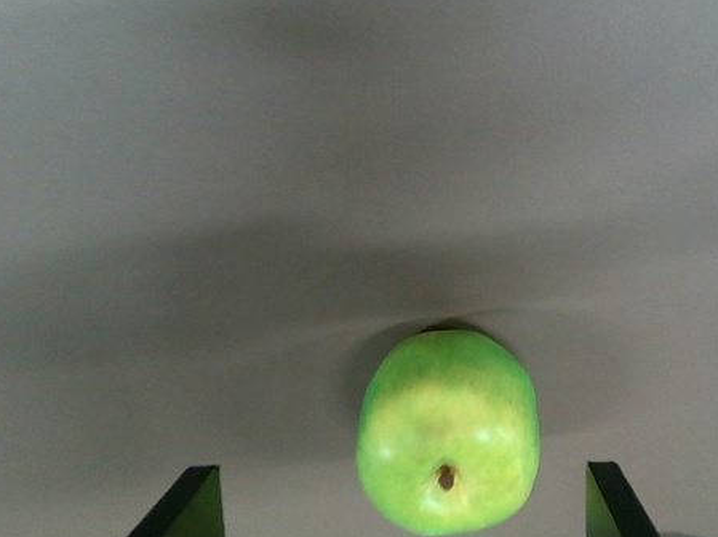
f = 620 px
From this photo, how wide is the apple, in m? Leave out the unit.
0.074

